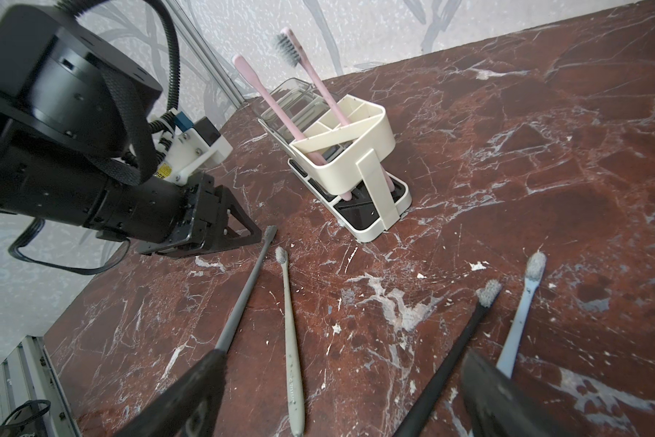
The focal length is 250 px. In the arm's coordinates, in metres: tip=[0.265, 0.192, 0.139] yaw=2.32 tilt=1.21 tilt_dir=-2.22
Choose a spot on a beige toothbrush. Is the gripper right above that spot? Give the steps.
Beige toothbrush: at (289, 330)
Going straight down, the gripper lands at: (412, 401)
Error right in the image ≈ -0.115 m
Error up in the image ≈ 0.062 m
Image right, in the arm's axes = (cos(yaw), sin(yaw)) = (cos(2.32), sin(2.32)) = (-0.681, 0.732)
Image up, in the arm's axes = (-sin(yaw), cos(yaw)) = (-0.732, -0.681)
Move = error right · image right + error up · image up = -0.115 · (-0.681, 0.732) + 0.062 · (-0.732, -0.681) = (0.033, -0.126) m
Target = tip + move = (0.265, 0.192) + (0.033, -0.126) = (0.298, 0.066) m
Length of the move = √(0.033² + (-0.126)²) = 0.130 m
Lined up (within 0.02 m)? 0.130 ≥ 0.02, so no
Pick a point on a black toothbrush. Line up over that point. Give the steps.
Black toothbrush: at (445, 362)
Going straight down, the gripper lands at: (412, 401)
Error right in the image ≈ 0.029 m
Error up in the image ≈ 0.022 m
Image right, in the arm's axes = (cos(yaw), sin(yaw)) = (cos(2.32), sin(2.32)) = (-0.681, 0.732)
Image up, in the arm's axes = (-sin(yaw), cos(yaw)) = (-0.732, -0.681)
Move = error right · image right + error up · image up = 0.029 · (-0.681, 0.732) + 0.022 · (-0.732, -0.681) = (-0.036, 0.006) m
Target = tip + move = (0.265, 0.192) + (-0.036, 0.006) = (0.229, 0.198) m
Length of the move = √((-0.036)² + 0.006²) = 0.036 m
Lined up before moving (within 0.02 m)? 0.036 ≥ 0.02, so no
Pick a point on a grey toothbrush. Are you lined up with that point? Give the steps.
Grey toothbrush: at (245, 291)
Going straight down, the gripper lands at: (412, 401)
Error right in the image ≈ -0.188 m
Error up in the image ≈ 0.115 m
Image right, in the arm's axes = (cos(yaw), sin(yaw)) = (cos(2.32), sin(2.32)) = (-0.681, 0.732)
Image up, in the arm's axes = (-sin(yaw), cos(yaw)) = (-0.732, -0.681)
Move = error right · image right + error up · image up = -0.188 · (-0.681, 0.732) + 0.115 · (-0.732, -0.681) = (0.044, -0.216) m
Target = tip + move = (0.265, 0.192) + (0.044, -0.216) = (0.309, -0.024) m
Length of the move = √(0.044² + (-0.216)²) = 0.220 m
Lined up (within 0.02 m)? 0.220 ≥ 0.02, so no
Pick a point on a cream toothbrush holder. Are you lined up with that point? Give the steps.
Cream toothbrush holder: at (362, 150)
Going straight down, the gripper lands at: (412, 401)
Error right in the image ≈ 0.007 m (as if seen from straight overhead; perspective puts the point's pixel left of the landing spot)
Error up in the image ≈ 0.157 m
Image right, in the arm's axes = (cos(yaw), sin(yaw)) = (cos(2.32), sin(2.32)) = (-0.681, 0.732)
Image up, in the arm's axes = (-sin(yaw), cos(yaw)) = (-0.732, -0.681)
Move = error right · image right + error up · image up = 0.007 · (-0.681, 0.732) + 0.157 · (-0.732, -0.681) = (-0.120, -0.102) m
Target = tip + move = (0.265, 0.192) + (-0.120, -0.102) = (0.145, 0.090) m
Length of the move = √((-0.120)² + (-0.102)²) = 0.157 m
Lined up (within 0.02 m)? 0.157 ≥ 0.02, so no
